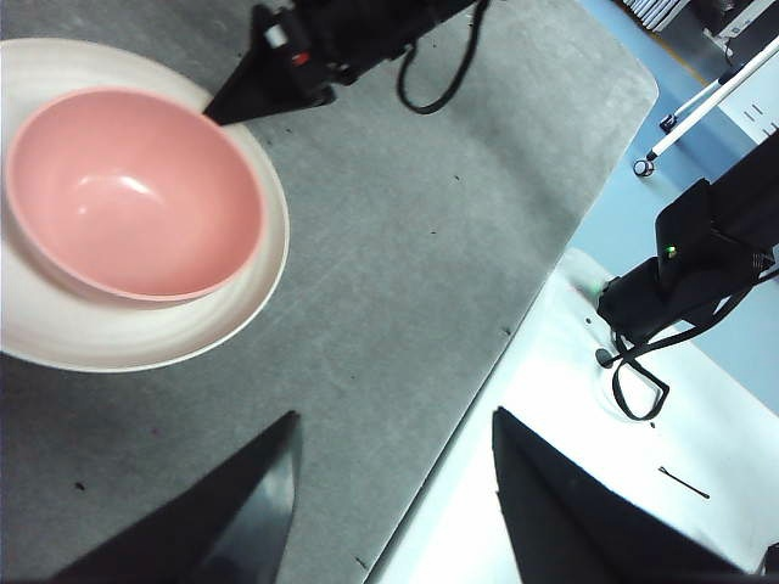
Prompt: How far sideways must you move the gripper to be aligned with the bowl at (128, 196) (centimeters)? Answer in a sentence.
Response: The lateral shift required before the jaws line up with the bowl at (128, 196) is 16.7 cm left.

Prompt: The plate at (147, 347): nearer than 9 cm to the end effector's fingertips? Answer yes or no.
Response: No

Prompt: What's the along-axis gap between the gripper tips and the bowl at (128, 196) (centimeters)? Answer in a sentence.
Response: To be level with the bowl at (128, 196), the gripper must still advance 23.5 cm.

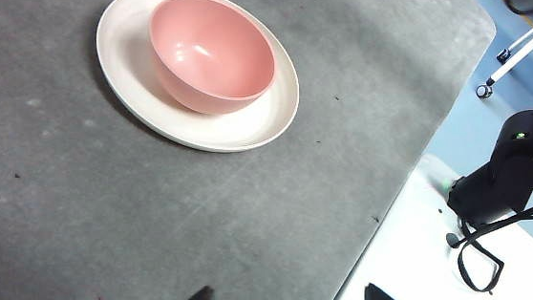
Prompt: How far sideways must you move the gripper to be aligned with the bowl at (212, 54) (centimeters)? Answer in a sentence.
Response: The lateral shift required before the jaws line up with the bowl at (212, 54) is 8.3 cm left.

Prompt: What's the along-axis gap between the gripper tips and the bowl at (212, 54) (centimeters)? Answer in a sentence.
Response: To be level with the bowl at (212, 54), the gripper must still advance 37.2 cm.

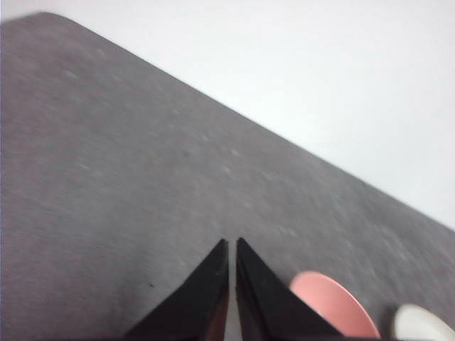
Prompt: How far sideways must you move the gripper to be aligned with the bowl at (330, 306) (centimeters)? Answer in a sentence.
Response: The lateral shift required before the jaws line up with the bowl at (330, 306) is 11.3 cm right.

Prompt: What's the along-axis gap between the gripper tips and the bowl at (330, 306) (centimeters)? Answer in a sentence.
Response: To be level with the bowl at (330, 306), the gripper must still advance 19.3 cm.

